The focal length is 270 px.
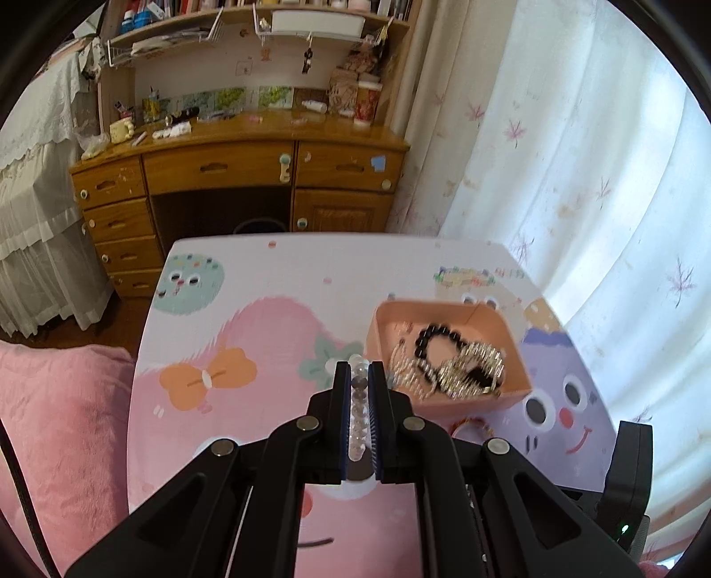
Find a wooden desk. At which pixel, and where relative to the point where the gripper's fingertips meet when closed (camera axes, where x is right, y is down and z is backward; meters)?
(240, 169), offset (-0.336, -0.427, -0.565)

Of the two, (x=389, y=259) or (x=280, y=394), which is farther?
(x=389, y=259)

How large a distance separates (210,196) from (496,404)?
1242 millimetres

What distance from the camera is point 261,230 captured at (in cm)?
117.0

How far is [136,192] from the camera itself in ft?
2.054

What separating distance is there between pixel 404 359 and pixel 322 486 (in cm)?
16.6

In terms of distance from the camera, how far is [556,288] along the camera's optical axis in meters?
0.426

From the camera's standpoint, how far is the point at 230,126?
0.667 m

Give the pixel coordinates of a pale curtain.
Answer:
(578, 178)

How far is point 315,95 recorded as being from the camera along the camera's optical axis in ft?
3.157

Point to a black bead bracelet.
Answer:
(438, 340)

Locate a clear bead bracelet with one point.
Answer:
(358, 409)

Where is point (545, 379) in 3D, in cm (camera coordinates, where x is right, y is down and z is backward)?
(28.3, 11.5, -32.1)

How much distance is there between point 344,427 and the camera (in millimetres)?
78

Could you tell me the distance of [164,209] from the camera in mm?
766

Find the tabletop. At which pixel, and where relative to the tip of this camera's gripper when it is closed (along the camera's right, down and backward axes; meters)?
(276, 285), offset (-0.104, -0.057, -0.225)

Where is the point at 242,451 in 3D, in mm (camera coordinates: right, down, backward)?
(-31, 42, -64)

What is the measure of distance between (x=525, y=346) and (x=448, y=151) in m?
0.496

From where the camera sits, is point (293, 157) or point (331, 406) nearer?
point (331, 406)

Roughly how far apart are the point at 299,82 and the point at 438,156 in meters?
0.792

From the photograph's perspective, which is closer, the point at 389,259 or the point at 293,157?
the point at 389,259

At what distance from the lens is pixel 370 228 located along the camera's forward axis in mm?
961
